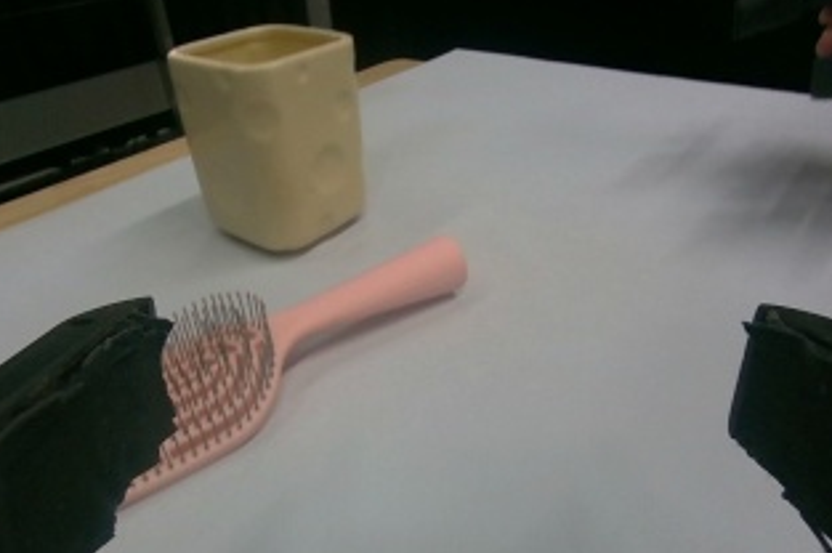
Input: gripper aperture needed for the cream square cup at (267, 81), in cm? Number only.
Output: 9.9
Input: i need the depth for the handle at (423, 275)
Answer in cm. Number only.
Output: 28.6
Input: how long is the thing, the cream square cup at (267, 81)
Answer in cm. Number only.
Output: 14.2
